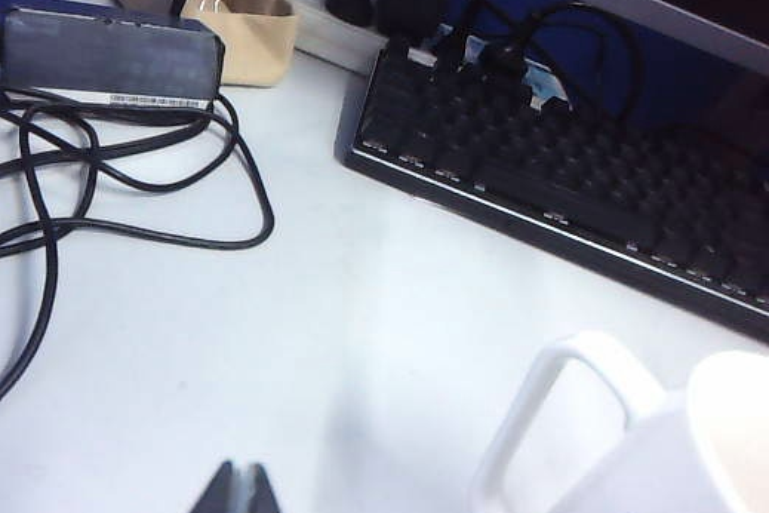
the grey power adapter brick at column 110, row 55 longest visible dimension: 0.111 m
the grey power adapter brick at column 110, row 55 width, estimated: 0.048 m
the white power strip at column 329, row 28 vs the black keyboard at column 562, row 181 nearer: the black keyboard
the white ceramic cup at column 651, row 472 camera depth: 0.150 m
